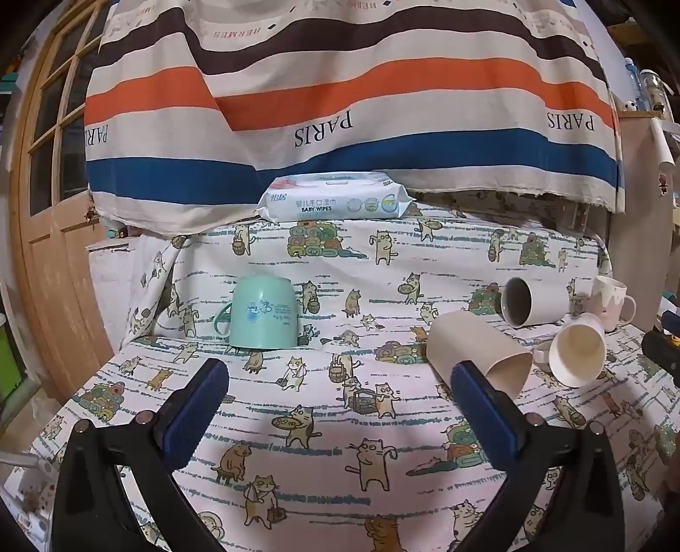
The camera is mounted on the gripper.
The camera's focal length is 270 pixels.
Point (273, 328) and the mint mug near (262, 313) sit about 2 centimeters from each other.
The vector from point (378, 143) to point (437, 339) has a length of 32 centimeters.
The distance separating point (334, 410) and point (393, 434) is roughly 6 centimeters.
